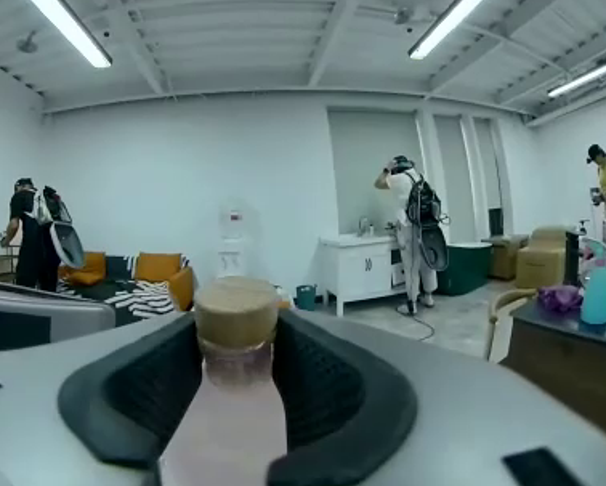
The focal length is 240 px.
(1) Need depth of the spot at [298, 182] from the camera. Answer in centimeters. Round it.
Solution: 284
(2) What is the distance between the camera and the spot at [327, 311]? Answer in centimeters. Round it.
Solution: 273
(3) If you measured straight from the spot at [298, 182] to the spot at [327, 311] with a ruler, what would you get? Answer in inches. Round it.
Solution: 59
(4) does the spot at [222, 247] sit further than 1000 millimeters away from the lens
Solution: yes
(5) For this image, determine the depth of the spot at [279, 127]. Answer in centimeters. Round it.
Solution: 273
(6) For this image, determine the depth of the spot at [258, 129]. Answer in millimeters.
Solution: 2664
